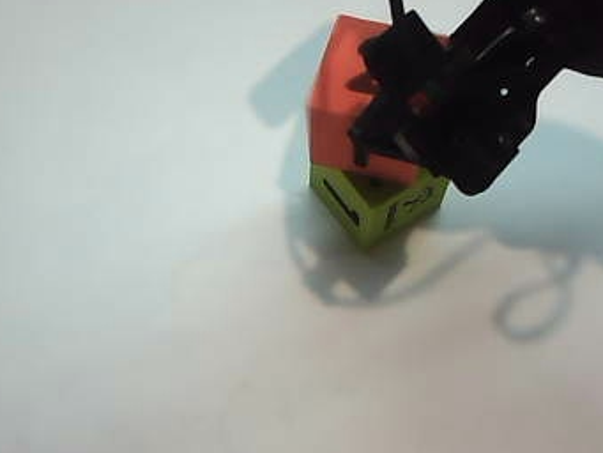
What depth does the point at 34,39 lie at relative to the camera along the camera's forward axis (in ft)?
1.580

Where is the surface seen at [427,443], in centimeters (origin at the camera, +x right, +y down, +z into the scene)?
(5.8, 10.0, 37.8)

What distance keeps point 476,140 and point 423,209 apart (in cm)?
14.2

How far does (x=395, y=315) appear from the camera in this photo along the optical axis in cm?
40.5

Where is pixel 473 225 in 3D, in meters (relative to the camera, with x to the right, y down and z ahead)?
(0.090, -0.001, 0.427)

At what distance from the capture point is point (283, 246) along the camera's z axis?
0.422m

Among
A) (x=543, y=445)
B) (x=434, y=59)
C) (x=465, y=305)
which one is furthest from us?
(x=465, y=305)

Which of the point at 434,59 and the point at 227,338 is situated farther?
the point at 227,338

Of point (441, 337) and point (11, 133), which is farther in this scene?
point (11, 133)

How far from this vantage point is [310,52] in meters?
0.477

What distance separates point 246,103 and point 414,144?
179mm

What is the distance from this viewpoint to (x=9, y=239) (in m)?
0.423

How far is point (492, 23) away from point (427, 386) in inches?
7.48

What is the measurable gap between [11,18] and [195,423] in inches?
10.97

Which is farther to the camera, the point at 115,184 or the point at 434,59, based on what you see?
the point at 115,184

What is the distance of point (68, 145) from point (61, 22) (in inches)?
3.58

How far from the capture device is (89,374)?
15.41 inches

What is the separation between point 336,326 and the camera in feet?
1.321

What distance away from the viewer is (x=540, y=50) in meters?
0.264

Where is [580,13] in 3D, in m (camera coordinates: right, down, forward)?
(0.088, -0.067, 0.254)

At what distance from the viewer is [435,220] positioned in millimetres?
428

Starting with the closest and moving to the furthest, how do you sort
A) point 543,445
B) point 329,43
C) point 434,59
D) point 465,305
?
point 434,59 → point 329,43 → point 543,445 → point 465,305

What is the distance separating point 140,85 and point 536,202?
0.766ft
